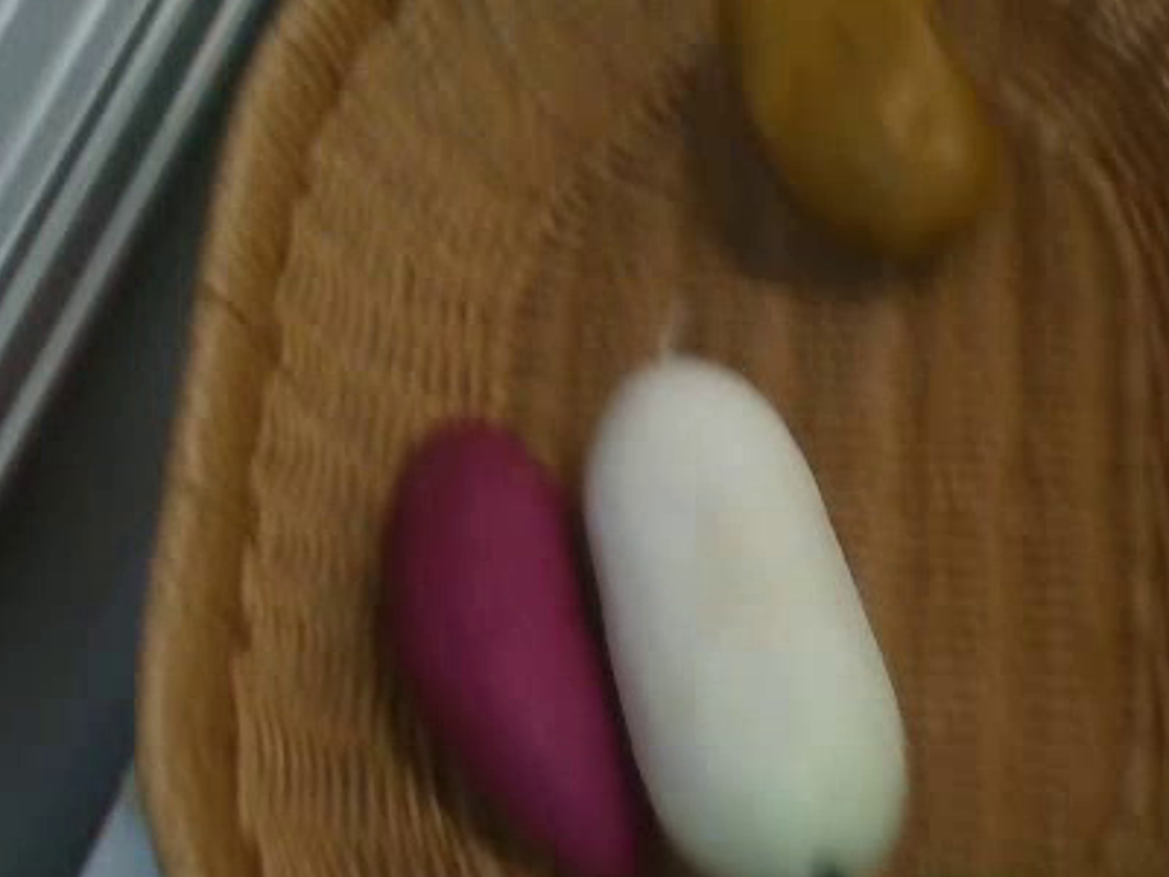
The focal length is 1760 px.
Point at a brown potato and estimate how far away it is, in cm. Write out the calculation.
Location: (866, 109)
Opposite edges: (764, 140), (953, 53)
Apparent span = sqrt((953 - 764)^2 + (140 - 53)^2) = 208 px
Physical span ≈ 5.1 cm
Distance = focal length * physical span / apparent span = 1760 * 5.1 / 208 = 43.2 cm
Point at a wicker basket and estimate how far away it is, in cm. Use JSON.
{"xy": [1091, 439], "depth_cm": 44.3}
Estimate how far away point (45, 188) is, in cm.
47.5
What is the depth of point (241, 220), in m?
0.418
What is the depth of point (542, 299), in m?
0.471
